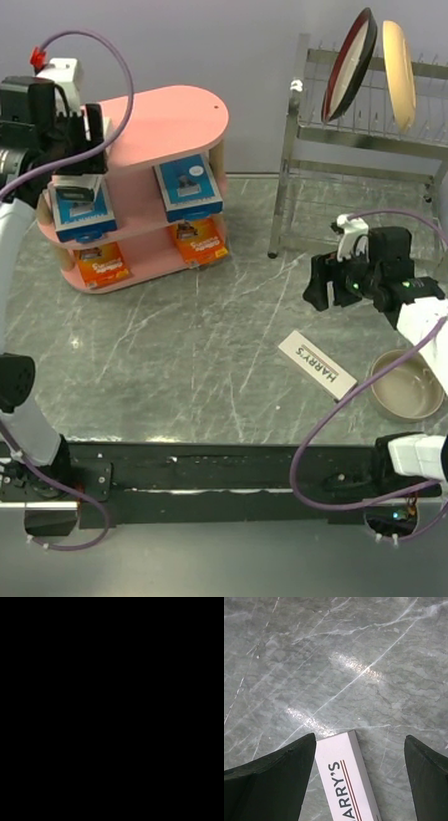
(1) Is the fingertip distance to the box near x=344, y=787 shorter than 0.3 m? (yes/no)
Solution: yes
